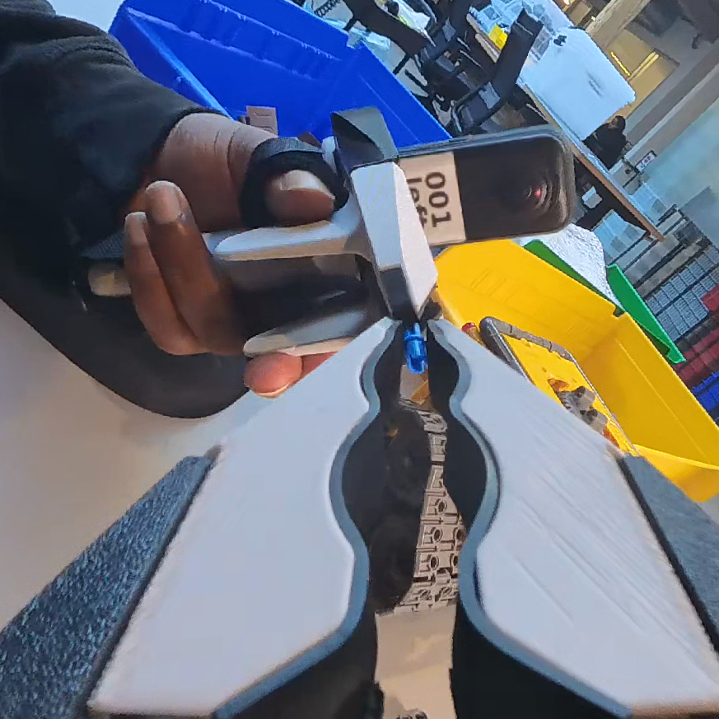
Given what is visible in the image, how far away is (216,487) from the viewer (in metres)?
0.09

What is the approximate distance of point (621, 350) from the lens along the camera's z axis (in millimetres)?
676

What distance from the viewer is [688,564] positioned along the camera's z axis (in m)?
0.07

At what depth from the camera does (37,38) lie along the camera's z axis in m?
0.29

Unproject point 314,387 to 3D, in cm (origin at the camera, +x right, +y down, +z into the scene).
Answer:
(-0.7, 0.5, 11.1)

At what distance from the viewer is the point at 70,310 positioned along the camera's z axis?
29.5 cm

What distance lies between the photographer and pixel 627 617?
0.224ft

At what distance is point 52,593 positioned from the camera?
0.253 feet

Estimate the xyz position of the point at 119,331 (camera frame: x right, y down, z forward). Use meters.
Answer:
(-0.101, -0.011, 0.300)

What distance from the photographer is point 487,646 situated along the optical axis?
68mm

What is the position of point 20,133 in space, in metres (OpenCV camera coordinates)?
(-0.135, -0.090, 0.292)

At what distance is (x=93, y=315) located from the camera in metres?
0.30
